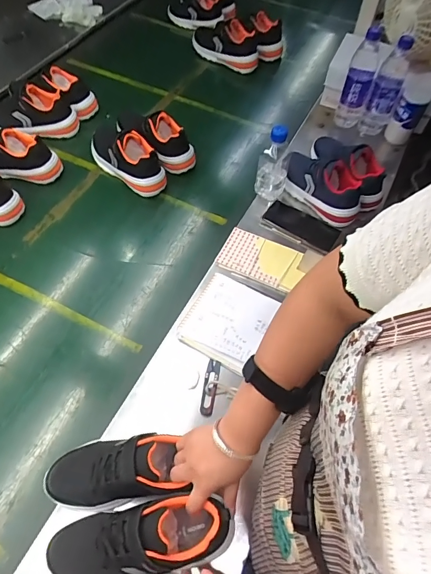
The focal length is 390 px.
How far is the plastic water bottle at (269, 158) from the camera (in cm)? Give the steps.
Edge pixels: (282, 124), (268, 202)
Real size ~ 17.0 cm
Size in pixels = sqrt((282 - 268)**2 + (202 - 124)**2) = 79 px
Depth = focal length * real size / size in pixels = 390 * 17.0 / 79 = 83.9 cm
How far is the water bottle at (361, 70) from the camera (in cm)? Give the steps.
Edge pixels: (377, 25), (343, 127)
Real size ~ 27.2 cm
Size in pixels = sqrt((377 - 343)**2 + (127 - 25)**2) = 108 px
Depth = focal length * real size / size in pixels = 390 * 27.2 / 108 = 98.2 cm
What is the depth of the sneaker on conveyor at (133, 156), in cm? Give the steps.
Edge pixels: (93, 134), (166, 186)
Real size ~ 21.1 cm
Size in pixels = sqrt((166 - 93)**2 + (186 - 134)**2) = 90 px
Depth = focal length * real size / size in pixels = 390 * 21.1 / 90 = 91.4 cm
